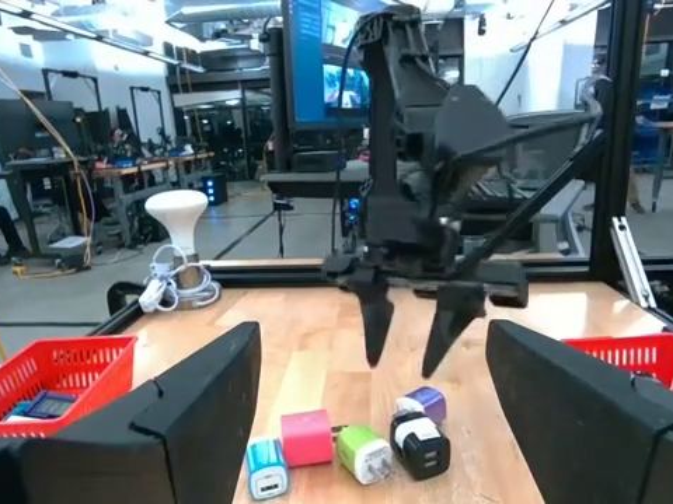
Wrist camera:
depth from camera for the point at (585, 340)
About 16 in
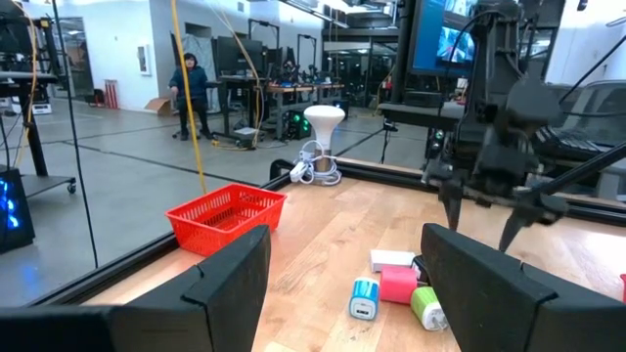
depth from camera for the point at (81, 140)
About 172 in
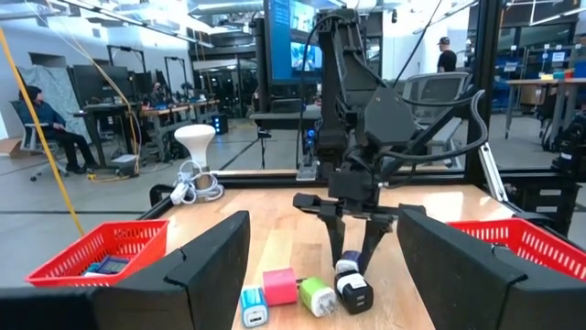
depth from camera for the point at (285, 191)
About 30 in
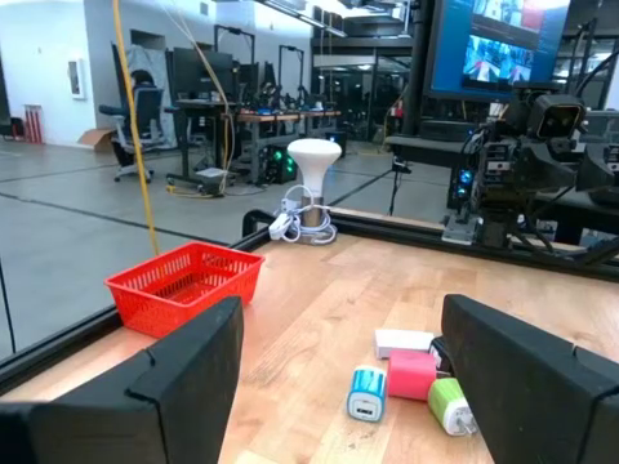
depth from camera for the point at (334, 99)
About 221 in
